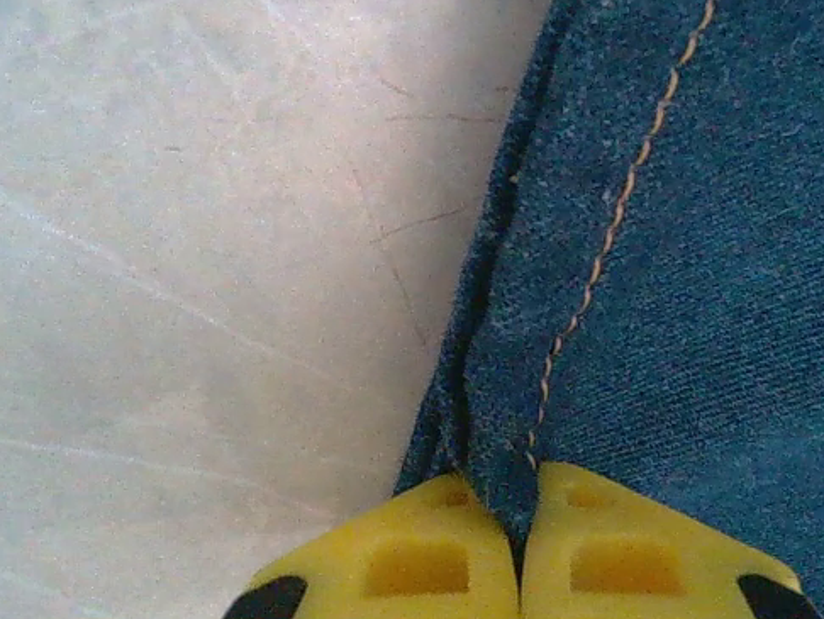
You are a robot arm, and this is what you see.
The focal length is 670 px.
My fingers vs the stitched hem at pixel x=556, y=350: how far apart, left to right? Answer in centimetres. Leave out the unit. Count left as positive.
-0.5
wrist view, fingers at the stitched hem at pixel x=556, y=350, up or down?
up
